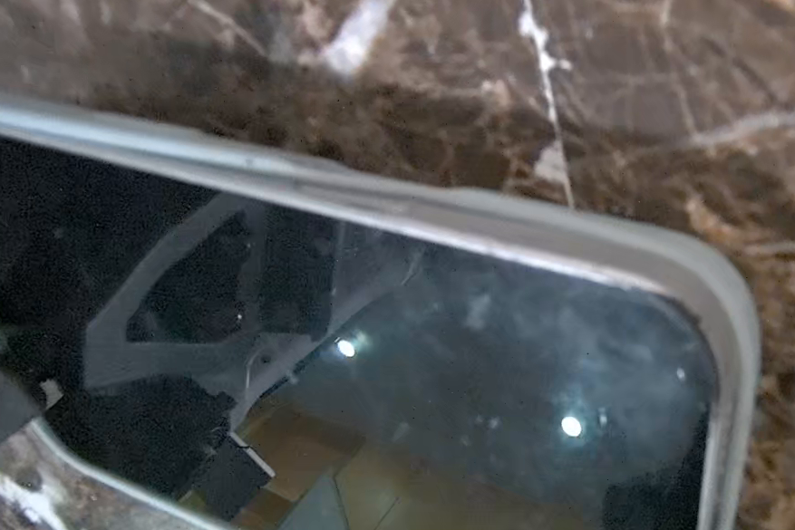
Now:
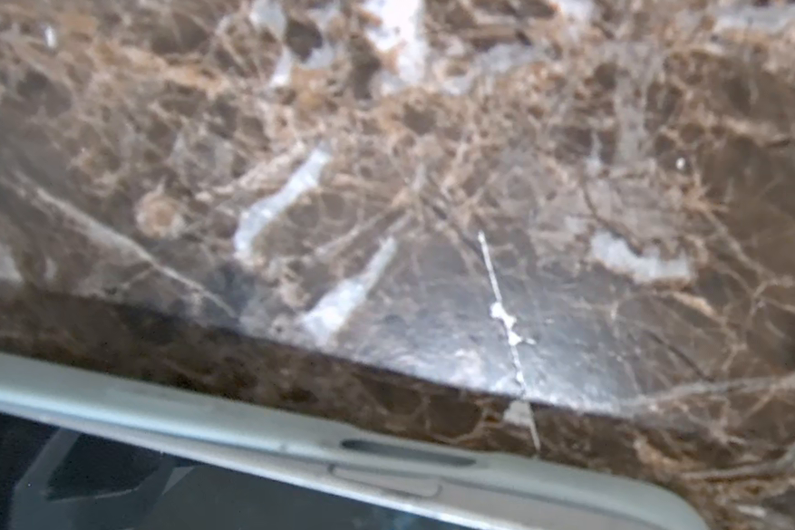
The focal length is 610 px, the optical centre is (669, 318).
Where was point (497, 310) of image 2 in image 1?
[526, 23]
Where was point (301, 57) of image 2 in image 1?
out of view
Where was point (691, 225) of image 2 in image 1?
out of view
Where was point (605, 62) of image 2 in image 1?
out of view
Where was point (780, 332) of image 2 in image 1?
out of view
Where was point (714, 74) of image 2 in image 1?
out of view
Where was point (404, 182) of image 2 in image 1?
out of view
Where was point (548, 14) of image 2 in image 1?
out of view
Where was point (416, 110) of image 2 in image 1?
out of view
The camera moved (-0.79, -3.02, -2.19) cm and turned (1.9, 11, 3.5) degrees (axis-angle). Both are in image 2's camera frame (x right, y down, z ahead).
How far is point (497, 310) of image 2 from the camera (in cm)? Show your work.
Match in image 1: (526, 23)
Lens distortion: small, but non-square pixels can throw off triangulation
Estimated depth ≈ 9.7 cm
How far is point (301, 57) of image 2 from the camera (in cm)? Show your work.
Match in image 1: out of view, so can't triangulate
Estimated depth ≈ 8.9 cm
